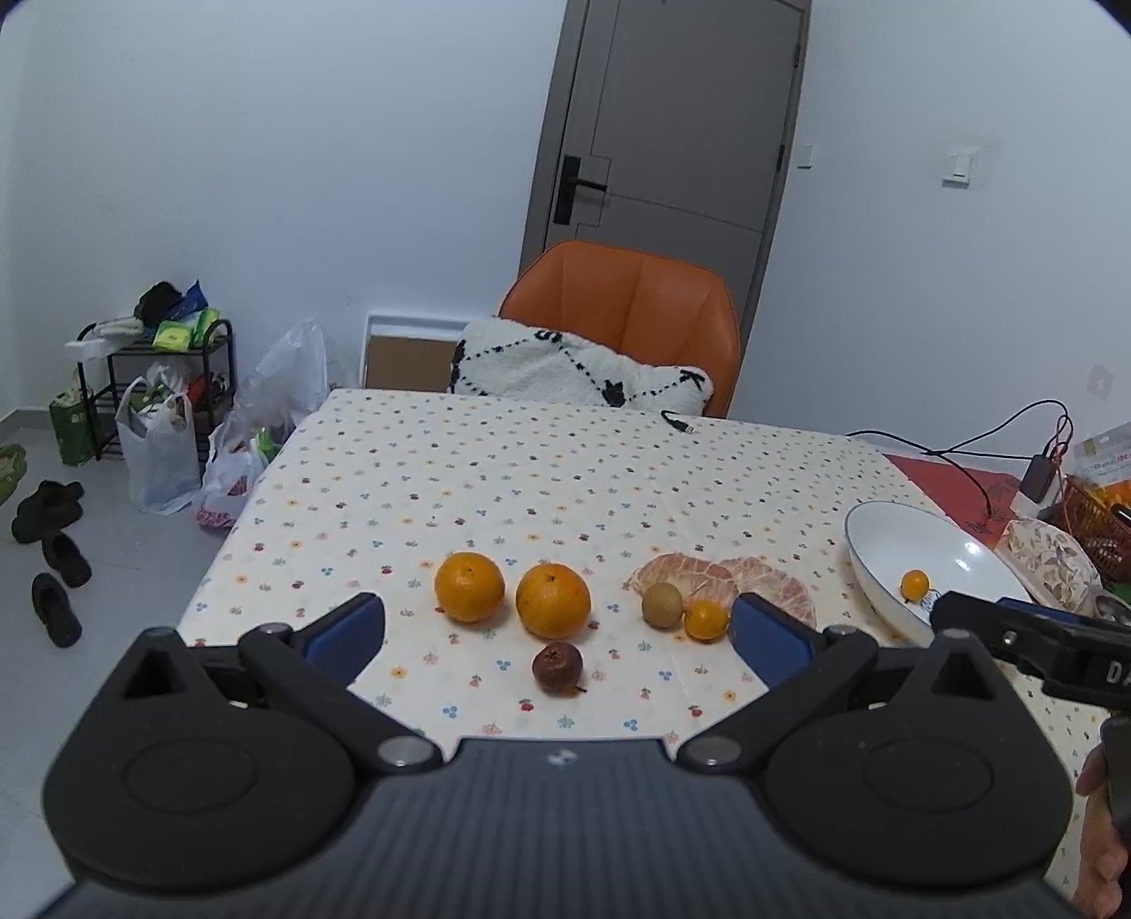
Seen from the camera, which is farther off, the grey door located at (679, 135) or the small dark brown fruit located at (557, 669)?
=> the grey door
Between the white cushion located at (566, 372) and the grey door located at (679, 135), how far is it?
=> 116 centimetres
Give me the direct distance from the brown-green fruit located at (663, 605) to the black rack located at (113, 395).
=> 218 centimetres
